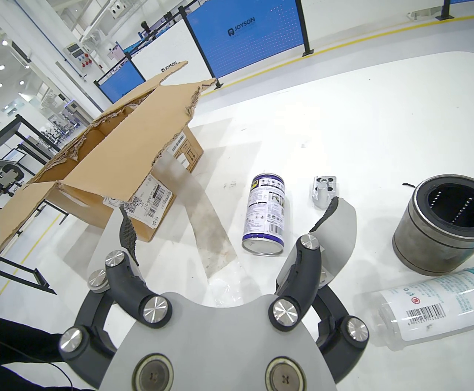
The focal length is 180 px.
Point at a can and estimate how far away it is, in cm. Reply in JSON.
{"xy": [267, 213], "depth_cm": 19.7}
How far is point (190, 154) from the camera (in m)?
0.388
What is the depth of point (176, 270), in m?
0.254
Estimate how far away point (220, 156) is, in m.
0.380
